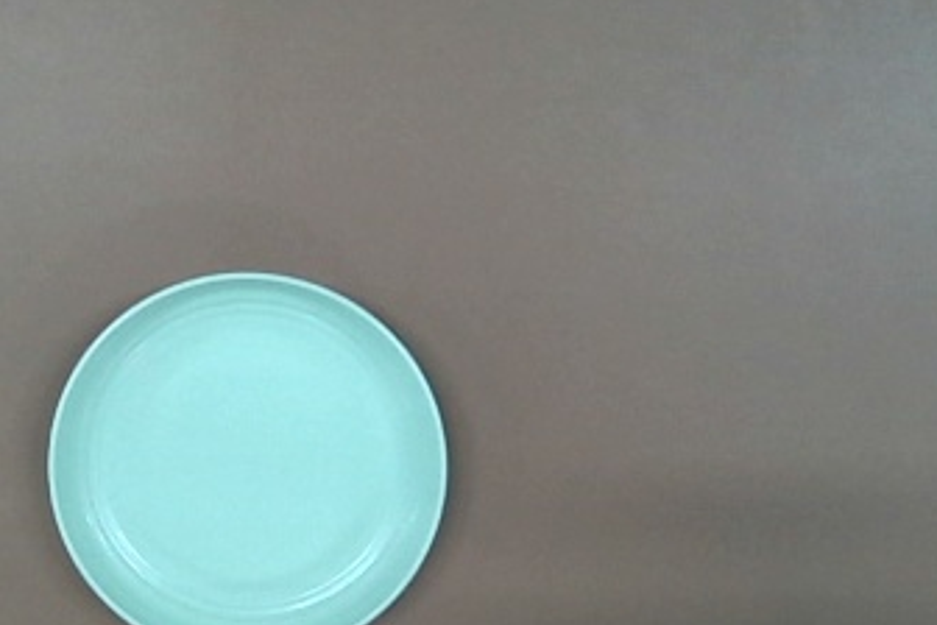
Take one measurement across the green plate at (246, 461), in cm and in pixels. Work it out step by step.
True size ~ 19.9 cm
Edges: (48, 467), (444, 467)
Apparent size = 444 - 48 = 396 px
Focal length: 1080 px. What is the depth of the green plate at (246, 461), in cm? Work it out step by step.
Depth = focal length * true size / apparent size = 1080 * 19.9 / 396 = 54.3 cm
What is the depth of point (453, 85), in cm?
53.7
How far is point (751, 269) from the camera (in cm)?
54.8
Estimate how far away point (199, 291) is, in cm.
52.9
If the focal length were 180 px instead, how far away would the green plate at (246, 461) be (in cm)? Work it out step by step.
Depth = focal length * true size / apparent size = 180 * 19.9 / 396 = 9.0 cm
